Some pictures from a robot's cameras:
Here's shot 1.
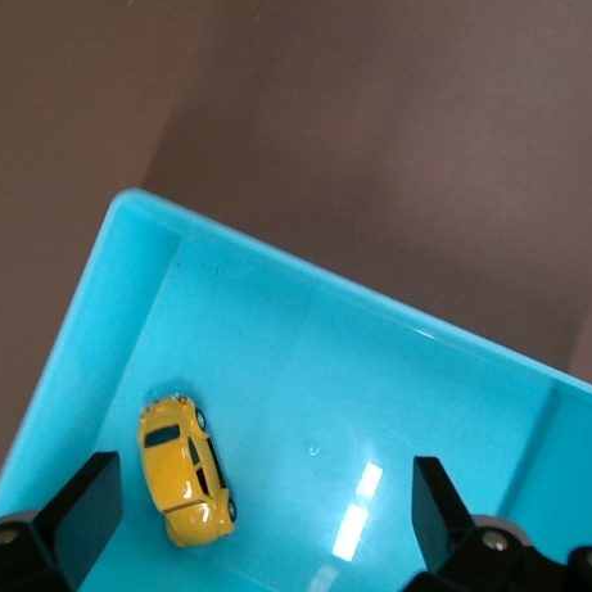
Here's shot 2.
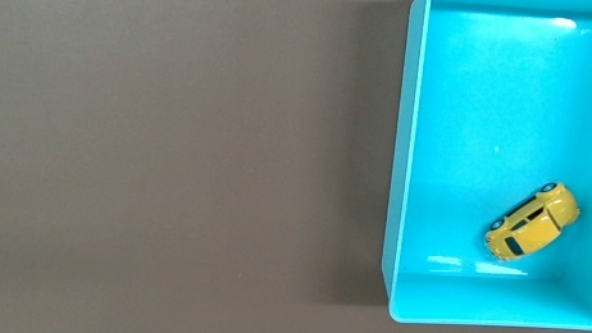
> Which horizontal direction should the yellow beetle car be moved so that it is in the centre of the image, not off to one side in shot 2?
Left
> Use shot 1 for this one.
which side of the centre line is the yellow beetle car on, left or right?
Left
